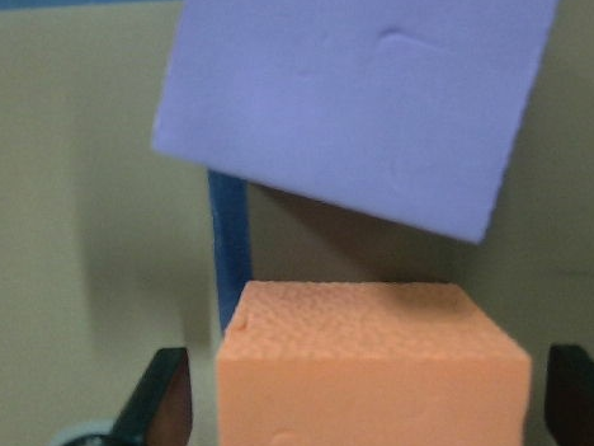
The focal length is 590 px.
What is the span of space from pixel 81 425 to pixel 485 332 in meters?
0.114

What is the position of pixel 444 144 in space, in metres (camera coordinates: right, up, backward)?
(0.025, 0.013, -0.098)

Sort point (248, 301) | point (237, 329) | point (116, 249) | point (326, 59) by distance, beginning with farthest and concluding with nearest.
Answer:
point (116, 249) → point (248, 301) → point (237, 329) → point (326, 59)

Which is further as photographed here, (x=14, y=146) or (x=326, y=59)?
(x=14, y=146)

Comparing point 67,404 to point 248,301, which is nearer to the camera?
point 248,301

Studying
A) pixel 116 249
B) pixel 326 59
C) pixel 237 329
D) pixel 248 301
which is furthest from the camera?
pixel 116 249

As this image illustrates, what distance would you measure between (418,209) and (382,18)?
0.032 meters

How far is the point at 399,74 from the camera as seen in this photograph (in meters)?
0.096

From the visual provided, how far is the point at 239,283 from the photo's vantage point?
0.168 metres

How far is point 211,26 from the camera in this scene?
96 mm

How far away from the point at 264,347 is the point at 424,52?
0.203 feet

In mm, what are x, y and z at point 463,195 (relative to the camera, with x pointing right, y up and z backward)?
(28, 5, -98)

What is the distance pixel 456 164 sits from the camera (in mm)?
98

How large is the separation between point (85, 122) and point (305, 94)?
0.292 ft

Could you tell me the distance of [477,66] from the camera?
0.314 feet

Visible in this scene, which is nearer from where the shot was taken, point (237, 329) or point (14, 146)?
point (237, 329)

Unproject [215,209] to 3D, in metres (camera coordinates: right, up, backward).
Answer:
(-0.023, 0.004, -0.166)

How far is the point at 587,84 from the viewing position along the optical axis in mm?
158

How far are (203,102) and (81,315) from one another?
98 mm

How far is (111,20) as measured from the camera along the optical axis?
0.526 feet

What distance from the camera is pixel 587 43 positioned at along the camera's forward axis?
0.157m

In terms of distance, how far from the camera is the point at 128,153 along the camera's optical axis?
0.165 metres
